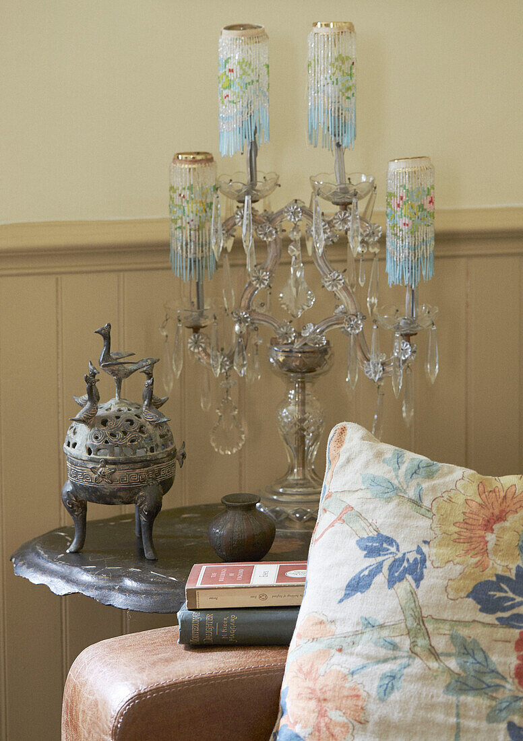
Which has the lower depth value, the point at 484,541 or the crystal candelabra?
The point at 484,541.
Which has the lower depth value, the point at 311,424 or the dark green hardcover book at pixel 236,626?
The dark green hardcover book at pixel 236,626.
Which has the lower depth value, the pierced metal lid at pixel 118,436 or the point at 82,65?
The pierced metal lid at pixel 118,436.
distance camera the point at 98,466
4.7 ft.
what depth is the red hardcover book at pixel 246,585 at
4.2 ft.
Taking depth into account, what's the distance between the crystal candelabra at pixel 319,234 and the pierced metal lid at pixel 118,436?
1.3 ft.
